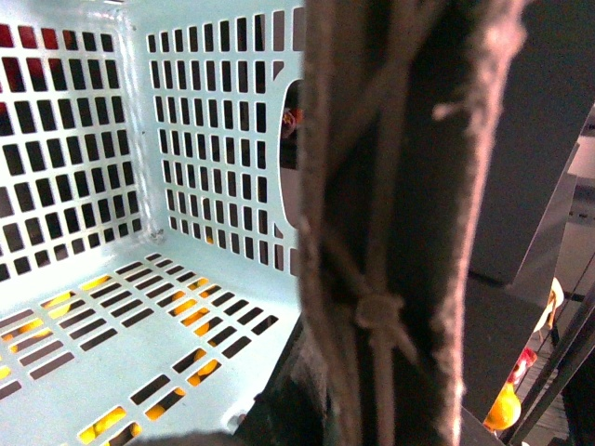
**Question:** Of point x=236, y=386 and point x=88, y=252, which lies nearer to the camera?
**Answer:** point x=236, y=386

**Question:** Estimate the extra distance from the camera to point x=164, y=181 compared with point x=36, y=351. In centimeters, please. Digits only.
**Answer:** 8.7

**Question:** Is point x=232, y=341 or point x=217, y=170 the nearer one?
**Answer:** point x=232, y=341

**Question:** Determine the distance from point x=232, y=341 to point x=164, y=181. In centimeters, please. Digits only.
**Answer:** 16.2

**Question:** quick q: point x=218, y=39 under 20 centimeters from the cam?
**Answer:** no

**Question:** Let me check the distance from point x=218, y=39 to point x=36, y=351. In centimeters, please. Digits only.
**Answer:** 24.7

